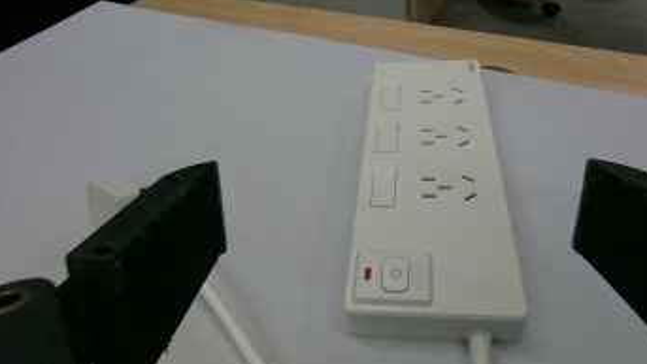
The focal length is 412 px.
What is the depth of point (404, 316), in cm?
18.9
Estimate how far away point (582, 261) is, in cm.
22.3
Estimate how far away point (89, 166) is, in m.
0.323
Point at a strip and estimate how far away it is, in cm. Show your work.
Location: (436, 199)
Edges: (359, 196), (506, 201)
Size in pixels = √((506 - 359)² + (201 - 196)²) = 147 px
Physical size ≈ 8.3 cm
Distance from the camera = focal length × physical size / size in pixels = 412 × 8.3 / 147 = 23.3 cm
